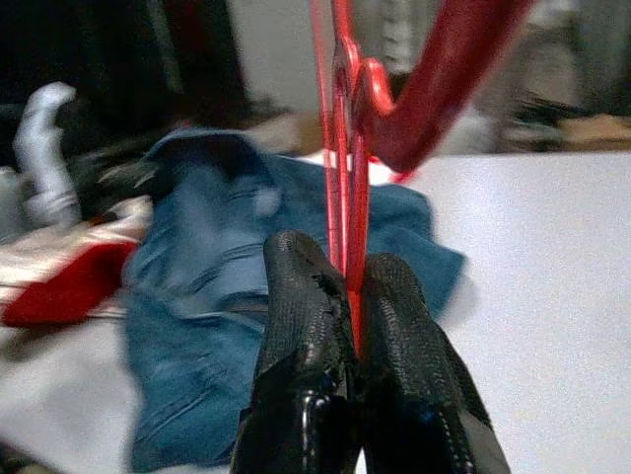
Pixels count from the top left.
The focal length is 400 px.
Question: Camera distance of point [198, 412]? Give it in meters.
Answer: About 0.244 m.

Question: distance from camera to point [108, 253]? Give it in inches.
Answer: About 17.1 in from the camera.

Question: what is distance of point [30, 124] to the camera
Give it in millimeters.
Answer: It's 282 mm away.

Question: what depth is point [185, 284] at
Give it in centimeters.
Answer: Close to 31.9 cm.

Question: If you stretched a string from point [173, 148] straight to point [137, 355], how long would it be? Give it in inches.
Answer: Roughly 6.9 in in a straight line.

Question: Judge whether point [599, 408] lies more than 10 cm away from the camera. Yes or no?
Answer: Yes

